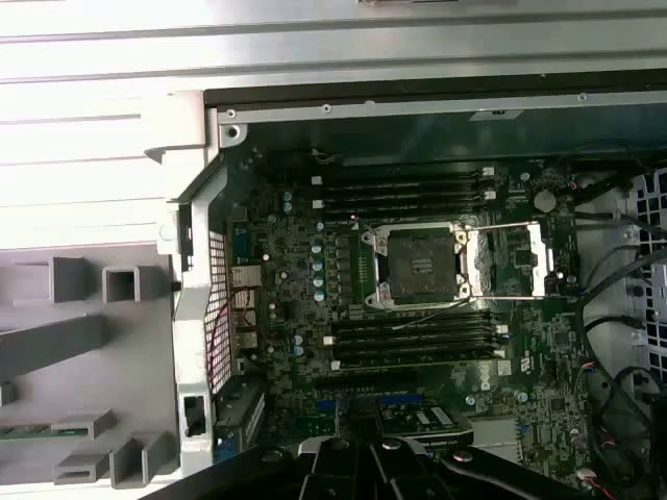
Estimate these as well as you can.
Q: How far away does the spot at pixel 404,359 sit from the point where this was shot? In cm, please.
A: about 35.8 centimeters
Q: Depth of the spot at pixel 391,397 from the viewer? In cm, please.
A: about 35.7 centimeters
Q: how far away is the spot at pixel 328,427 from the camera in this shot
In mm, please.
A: about 326 millimeters
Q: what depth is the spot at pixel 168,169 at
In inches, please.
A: about 8.5 inches
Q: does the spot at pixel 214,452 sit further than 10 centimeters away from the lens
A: yes
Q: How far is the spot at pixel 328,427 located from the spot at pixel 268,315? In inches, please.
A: about 4.1 inches
